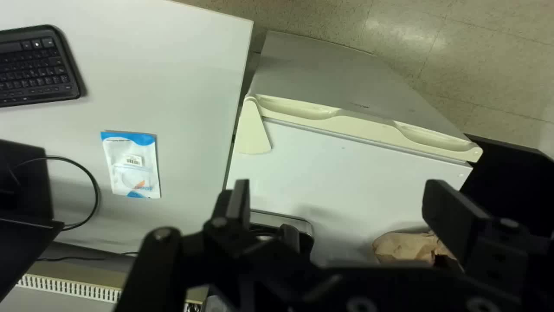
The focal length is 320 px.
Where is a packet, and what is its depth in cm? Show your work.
Position in the image: (131, 164)
Edges: (108, 166), (157, 162)
Size in the image = √((157 - 108)² + (166 - 162)²) = 49 px
True size ≈ 12.3 cm
Distance = focal length × true size / size in the image = 320 × 12.3 / 49 = 80.3 cm
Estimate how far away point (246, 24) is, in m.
0.592
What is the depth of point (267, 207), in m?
0.683
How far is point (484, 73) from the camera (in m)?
1.321
